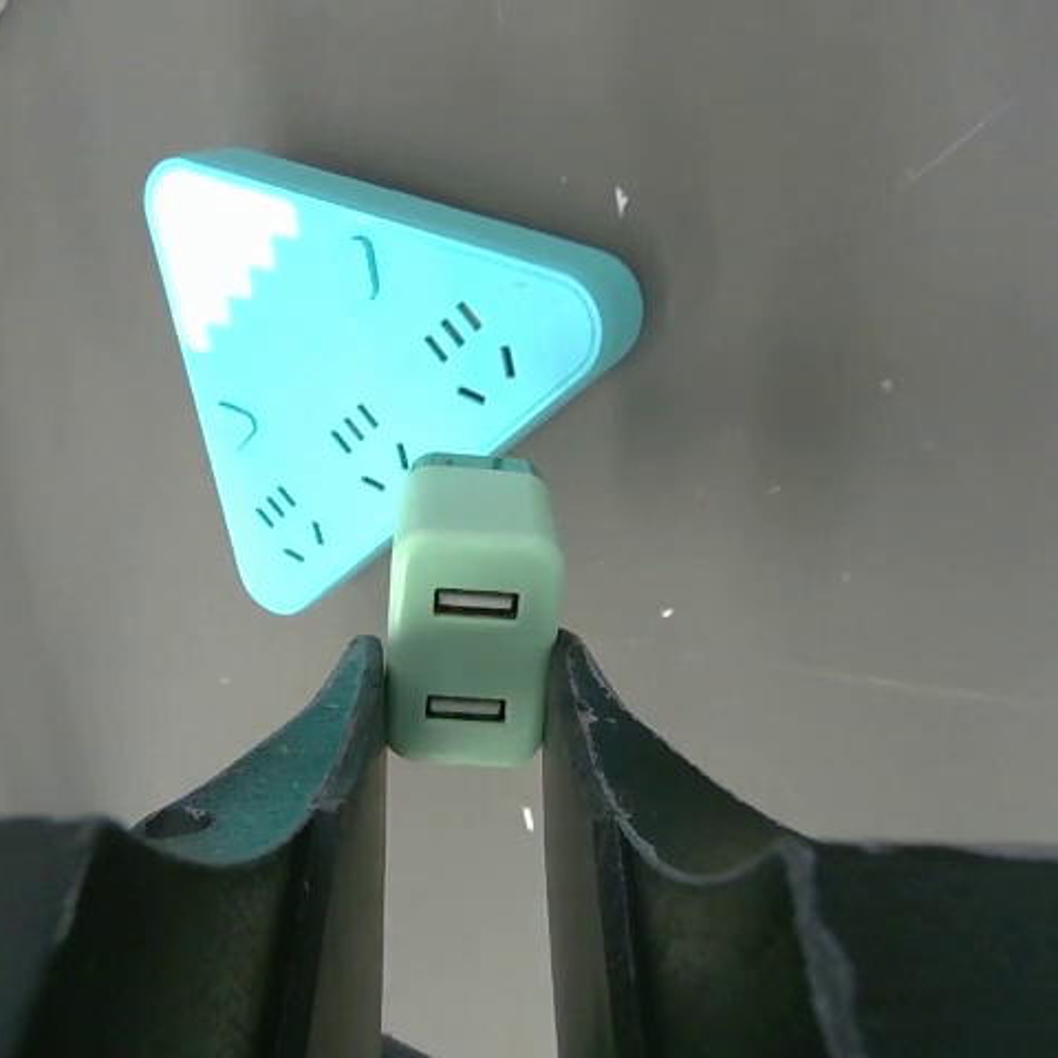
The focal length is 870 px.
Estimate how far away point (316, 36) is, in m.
0.25
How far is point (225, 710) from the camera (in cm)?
35.1
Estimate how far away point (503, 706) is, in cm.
13.4
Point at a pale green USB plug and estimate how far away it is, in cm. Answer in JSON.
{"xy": [477, 560], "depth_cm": 12.5}
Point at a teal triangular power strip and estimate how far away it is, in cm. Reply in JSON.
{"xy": [369, 329], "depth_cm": 21.7}
